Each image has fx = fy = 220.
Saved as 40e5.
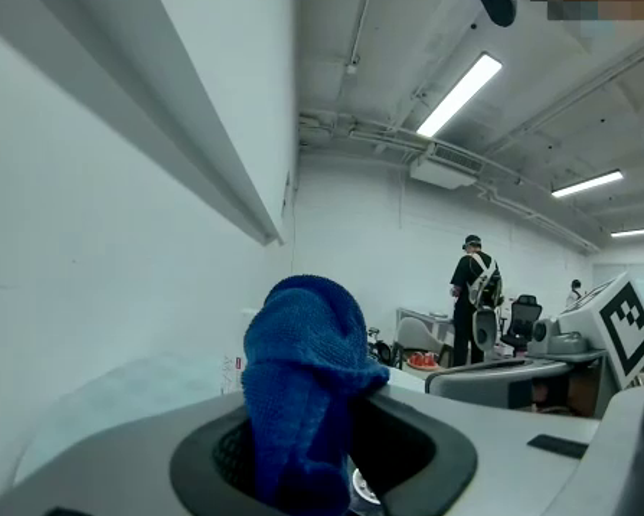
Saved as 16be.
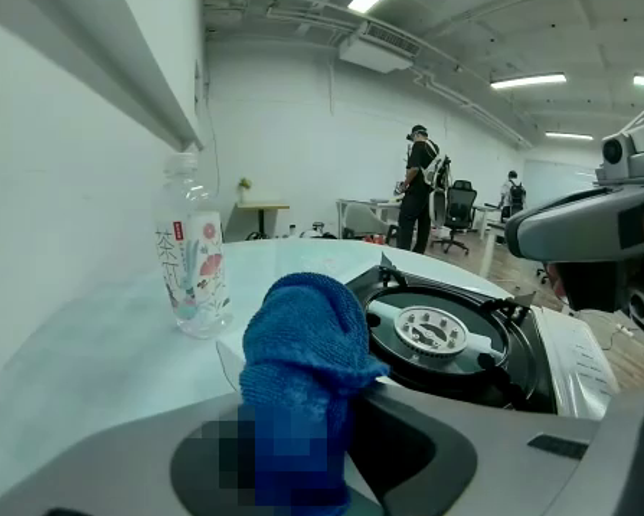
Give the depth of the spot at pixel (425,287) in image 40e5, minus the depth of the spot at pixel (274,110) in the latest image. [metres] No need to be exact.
0.7
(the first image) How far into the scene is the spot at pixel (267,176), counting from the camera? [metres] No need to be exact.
1.4
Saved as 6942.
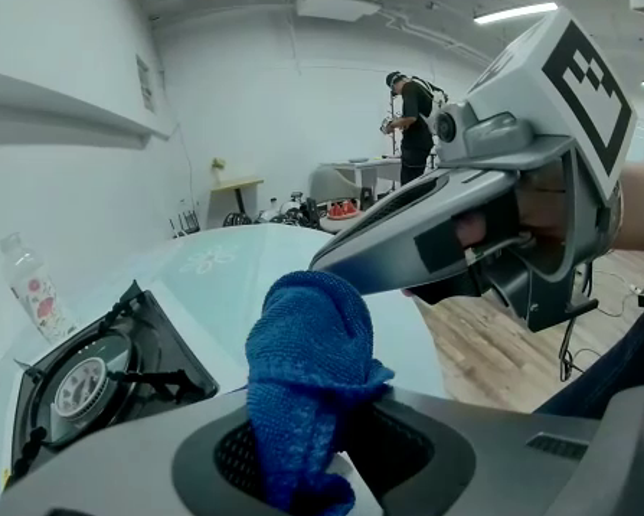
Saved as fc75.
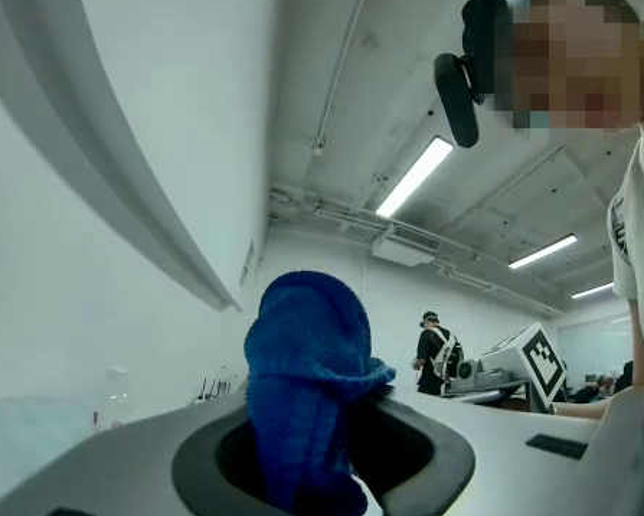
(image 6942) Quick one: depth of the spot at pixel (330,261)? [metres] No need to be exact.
0.1
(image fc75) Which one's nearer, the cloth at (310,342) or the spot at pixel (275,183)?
cloth at (310,342)
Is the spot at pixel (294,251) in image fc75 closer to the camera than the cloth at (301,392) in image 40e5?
No
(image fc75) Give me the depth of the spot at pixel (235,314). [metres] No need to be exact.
2.8
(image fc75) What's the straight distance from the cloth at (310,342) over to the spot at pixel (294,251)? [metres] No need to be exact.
3.4
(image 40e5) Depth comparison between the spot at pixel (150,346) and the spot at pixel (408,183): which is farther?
spot at pixel (408,183)
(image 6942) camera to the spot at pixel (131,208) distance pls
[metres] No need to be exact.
1.3
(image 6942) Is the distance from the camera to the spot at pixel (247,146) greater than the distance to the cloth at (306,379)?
Yes
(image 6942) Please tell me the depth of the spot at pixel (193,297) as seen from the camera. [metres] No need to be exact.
0.4
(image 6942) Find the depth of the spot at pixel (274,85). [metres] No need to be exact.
2.4
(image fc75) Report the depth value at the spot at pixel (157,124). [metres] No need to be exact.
0.5
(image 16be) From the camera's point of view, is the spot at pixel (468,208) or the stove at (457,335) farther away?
spot at pixel (468,208)
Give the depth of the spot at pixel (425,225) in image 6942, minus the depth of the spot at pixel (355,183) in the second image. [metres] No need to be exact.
-3.2
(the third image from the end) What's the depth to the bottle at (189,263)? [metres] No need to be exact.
0.2
